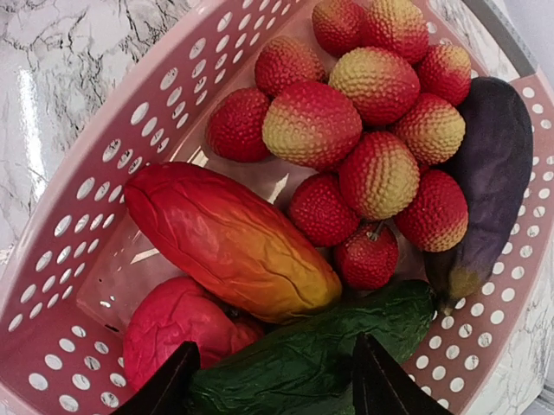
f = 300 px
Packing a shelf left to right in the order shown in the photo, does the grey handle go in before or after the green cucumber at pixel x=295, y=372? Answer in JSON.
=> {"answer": "after"}
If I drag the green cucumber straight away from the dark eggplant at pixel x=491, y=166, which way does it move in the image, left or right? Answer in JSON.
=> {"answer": "left"}
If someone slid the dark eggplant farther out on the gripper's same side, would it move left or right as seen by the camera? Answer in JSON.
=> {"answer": "right"}
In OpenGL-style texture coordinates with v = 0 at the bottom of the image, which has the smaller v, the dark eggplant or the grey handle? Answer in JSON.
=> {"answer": "the dark eggplant"}
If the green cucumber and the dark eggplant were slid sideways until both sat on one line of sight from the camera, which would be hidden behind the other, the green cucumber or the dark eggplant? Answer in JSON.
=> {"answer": "the dark eggplant"}
